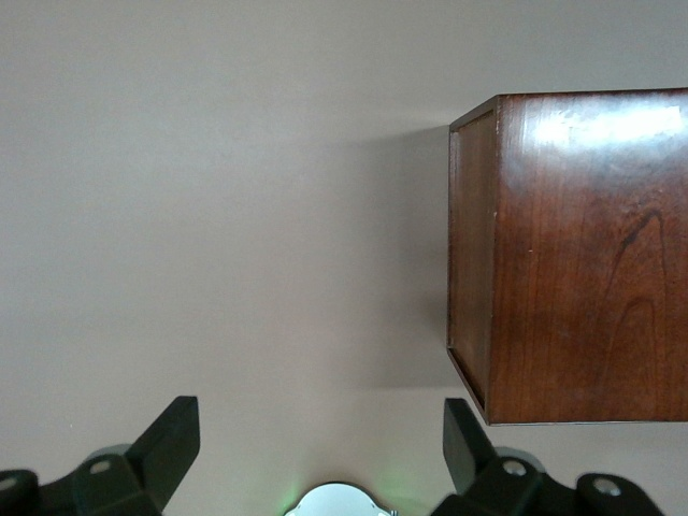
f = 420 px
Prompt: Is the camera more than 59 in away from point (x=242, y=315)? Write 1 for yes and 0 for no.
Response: 0

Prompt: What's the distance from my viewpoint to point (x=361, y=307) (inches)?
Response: 25.7

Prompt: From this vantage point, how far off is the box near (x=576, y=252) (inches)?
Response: 16.4

